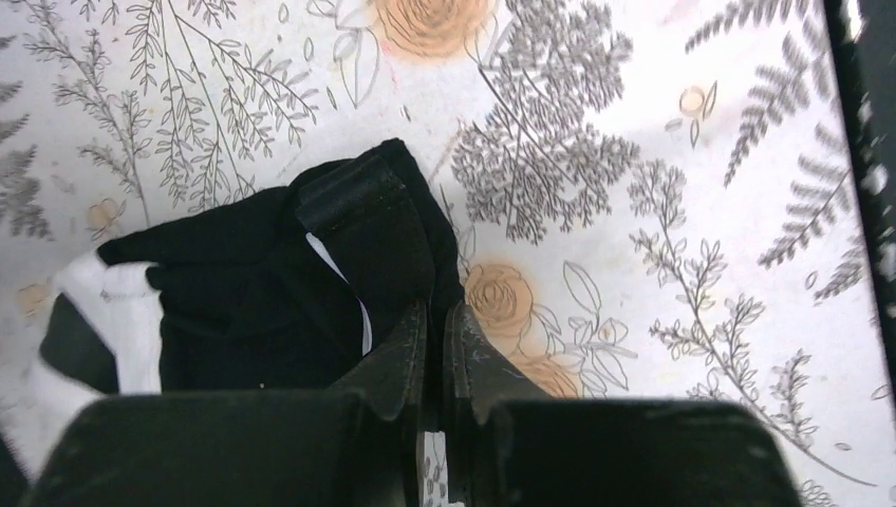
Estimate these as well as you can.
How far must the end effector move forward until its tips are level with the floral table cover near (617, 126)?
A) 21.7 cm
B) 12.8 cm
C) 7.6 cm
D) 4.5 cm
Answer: D
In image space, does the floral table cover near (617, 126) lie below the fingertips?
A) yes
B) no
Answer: B
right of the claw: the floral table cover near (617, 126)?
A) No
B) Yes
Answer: B
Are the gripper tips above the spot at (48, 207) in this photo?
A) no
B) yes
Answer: A
